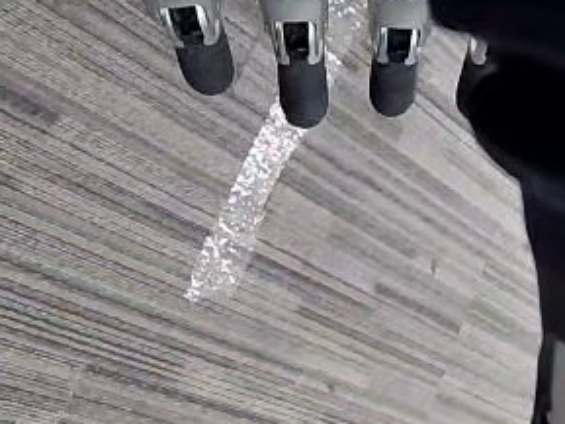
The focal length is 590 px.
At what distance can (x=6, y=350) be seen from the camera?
55.7cm

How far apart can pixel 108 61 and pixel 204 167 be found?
133 millimetres

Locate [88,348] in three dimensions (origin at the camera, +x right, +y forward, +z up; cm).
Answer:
(-17.7, 58.9, -12.8)

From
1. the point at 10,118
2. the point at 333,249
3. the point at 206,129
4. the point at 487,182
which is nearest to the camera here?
the point at 10,118

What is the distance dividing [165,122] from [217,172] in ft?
0.243

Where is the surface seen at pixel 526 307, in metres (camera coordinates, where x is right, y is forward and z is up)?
(0.376, 0.860, -0.149)

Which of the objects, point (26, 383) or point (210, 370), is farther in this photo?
point (210, 370)

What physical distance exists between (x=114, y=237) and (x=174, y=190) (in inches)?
2.82

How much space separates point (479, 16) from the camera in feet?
0.211

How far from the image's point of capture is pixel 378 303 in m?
0.734

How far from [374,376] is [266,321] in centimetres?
17.4

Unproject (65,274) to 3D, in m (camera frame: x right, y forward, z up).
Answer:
(-0.192, 0.570, -0.057)

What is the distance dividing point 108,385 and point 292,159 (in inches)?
11.56

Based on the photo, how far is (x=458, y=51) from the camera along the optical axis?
759 mm

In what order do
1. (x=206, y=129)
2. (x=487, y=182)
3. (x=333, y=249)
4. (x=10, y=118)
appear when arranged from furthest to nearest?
(x=487, y=182)
(x=333, y=249)
(x=206, y=129)
(x=10, y=118)

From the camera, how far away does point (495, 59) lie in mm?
74

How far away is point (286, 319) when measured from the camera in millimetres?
679

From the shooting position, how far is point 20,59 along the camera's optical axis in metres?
0.524

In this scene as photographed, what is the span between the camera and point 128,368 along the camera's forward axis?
60.7 centimetres

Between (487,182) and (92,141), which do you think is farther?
(487,182)

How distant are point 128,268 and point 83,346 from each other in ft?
0.266

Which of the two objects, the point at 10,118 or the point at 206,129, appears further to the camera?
the point at 206,129

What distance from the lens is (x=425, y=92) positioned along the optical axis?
29.18 inches
